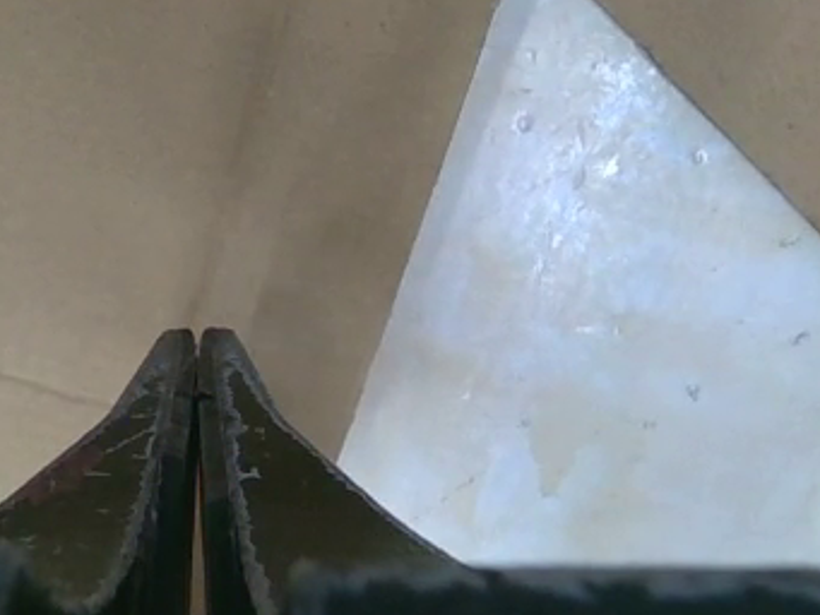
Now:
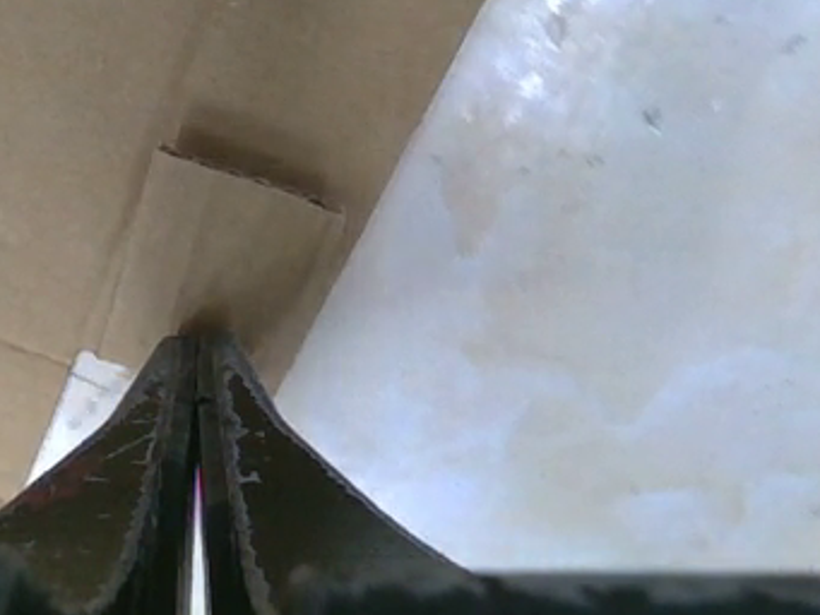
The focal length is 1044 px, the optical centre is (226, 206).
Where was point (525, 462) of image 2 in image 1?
out of view
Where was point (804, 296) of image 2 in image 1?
out of view
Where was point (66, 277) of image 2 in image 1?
hidden
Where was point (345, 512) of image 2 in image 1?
on the gripper
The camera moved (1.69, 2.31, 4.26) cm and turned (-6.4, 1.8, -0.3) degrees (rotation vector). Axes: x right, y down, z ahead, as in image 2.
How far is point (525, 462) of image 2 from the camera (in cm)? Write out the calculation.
In image 1: out of view, so can't triangulate
Depth by eye: about 15.8 cm
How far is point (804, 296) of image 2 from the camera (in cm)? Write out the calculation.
In image 1: out of view, so can't triangulate
Depth by eye: about 14.2 cm
